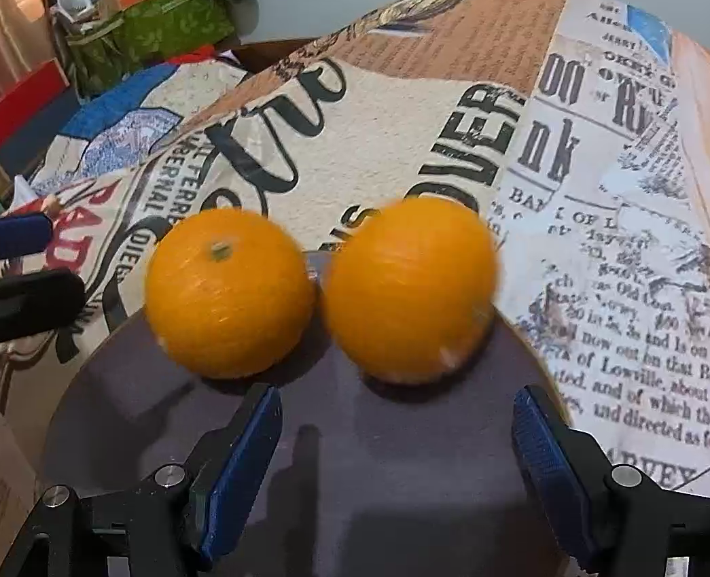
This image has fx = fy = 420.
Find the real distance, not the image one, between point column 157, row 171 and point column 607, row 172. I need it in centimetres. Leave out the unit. 28.3
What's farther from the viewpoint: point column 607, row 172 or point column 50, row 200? point column 50, row 200
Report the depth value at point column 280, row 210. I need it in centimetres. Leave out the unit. 23.5
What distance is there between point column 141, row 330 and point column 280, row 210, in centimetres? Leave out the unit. 10.3
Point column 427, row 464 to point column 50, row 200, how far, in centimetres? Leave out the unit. 34.0
